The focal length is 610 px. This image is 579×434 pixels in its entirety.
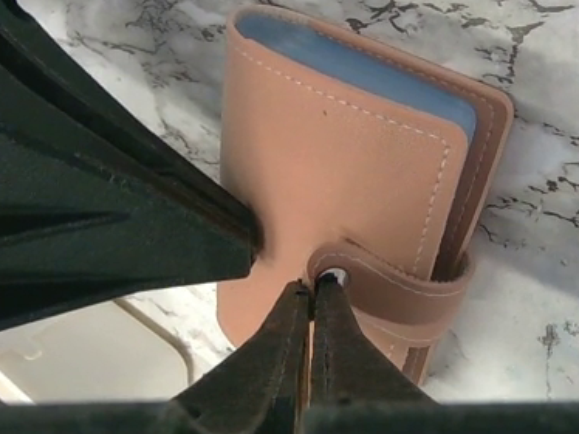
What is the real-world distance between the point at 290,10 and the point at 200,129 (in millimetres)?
60

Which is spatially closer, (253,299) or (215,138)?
(253,299)

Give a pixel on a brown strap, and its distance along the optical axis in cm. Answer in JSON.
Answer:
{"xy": [409, 296], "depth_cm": 14.0}

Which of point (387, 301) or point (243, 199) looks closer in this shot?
point (387, 301)

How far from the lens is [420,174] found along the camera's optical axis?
0.406ft

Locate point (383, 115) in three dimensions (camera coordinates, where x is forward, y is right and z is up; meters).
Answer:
(0.123, 0.019, 0.021)

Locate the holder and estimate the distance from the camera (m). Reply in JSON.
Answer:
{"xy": [339, 182], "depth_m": 0.137}

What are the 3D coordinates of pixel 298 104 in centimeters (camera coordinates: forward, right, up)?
(13.5, 0.2, 2.5)

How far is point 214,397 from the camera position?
0.080m

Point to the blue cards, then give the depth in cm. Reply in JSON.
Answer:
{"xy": [356, 64], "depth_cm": 14.2}

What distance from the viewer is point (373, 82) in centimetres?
13.4

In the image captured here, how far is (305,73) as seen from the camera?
0.432ft

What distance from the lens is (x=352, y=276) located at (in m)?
0.145

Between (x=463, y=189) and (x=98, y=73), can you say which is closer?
(x=463, y=189)

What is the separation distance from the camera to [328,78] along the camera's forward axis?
0.129m

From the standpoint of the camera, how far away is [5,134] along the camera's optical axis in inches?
4.78

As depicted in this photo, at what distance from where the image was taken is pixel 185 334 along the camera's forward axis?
0.276 metres

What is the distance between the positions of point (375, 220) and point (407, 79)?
33mm

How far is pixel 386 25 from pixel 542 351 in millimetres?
93

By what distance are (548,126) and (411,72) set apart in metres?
0.034
